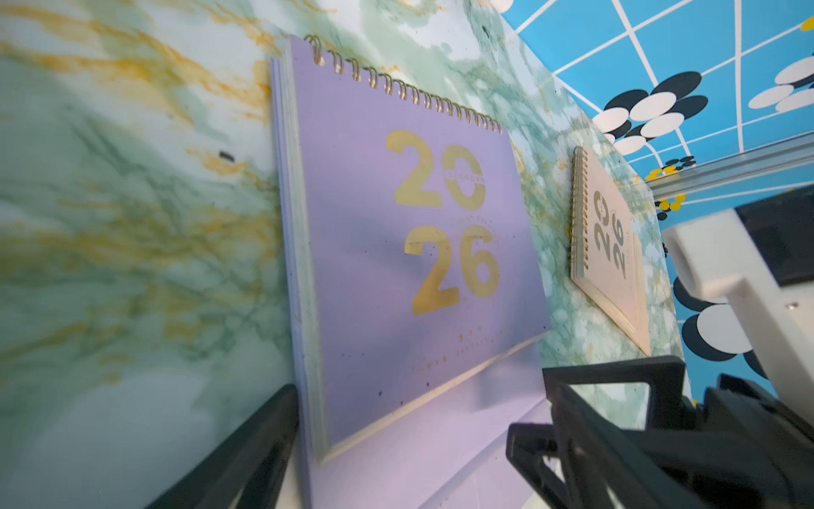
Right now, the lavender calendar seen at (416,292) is 0.04 m from the gripper tips.
